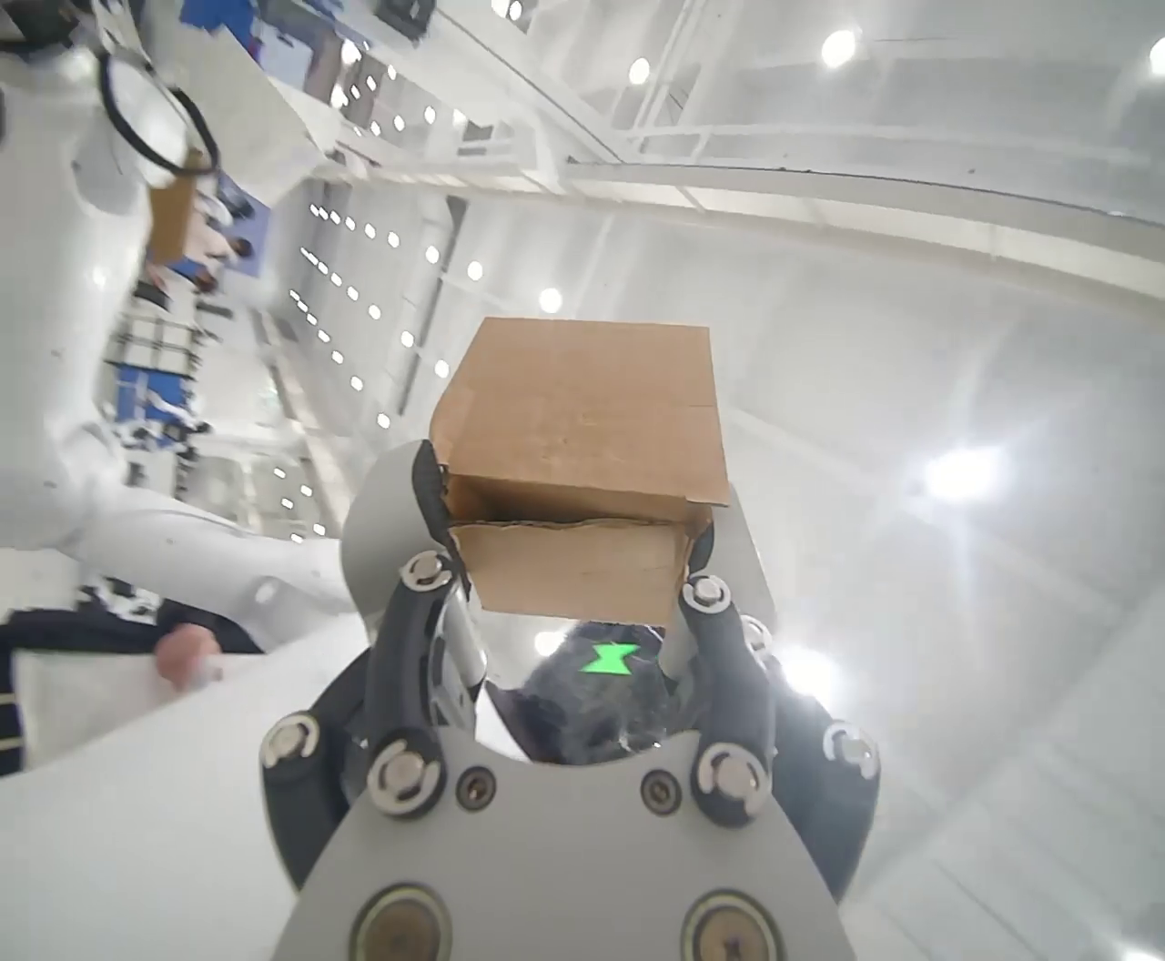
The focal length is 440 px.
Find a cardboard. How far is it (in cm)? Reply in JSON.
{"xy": [580, 449], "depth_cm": 11.4}
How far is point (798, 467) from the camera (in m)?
5.553
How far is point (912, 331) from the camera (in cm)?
479.5
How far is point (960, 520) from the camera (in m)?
4.807
